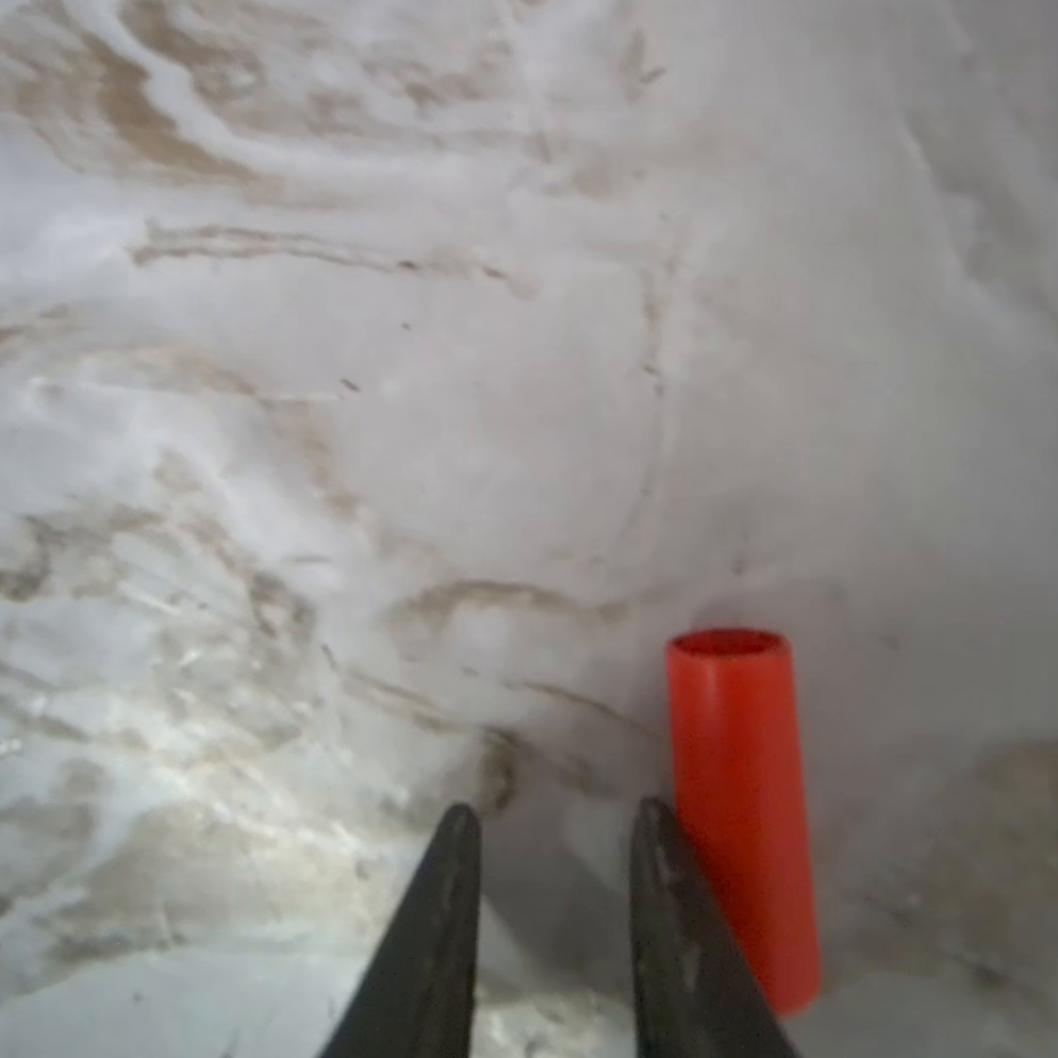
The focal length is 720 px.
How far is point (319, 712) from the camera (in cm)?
10.1
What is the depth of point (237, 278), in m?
0.102
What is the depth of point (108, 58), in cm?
10.4
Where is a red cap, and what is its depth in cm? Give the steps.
Pixel: (738, 769)
Opposite edges: (683, 828), (806, 817)
Apparent size = √((806 − 683)² + (828 − 817)²) = 123 px
Physical size ≈ 1.5 cm
Distance from the camera = focal length × physical size ÷ apparent size = 720 × 1.5 ÷ 123 = 8.8 cm
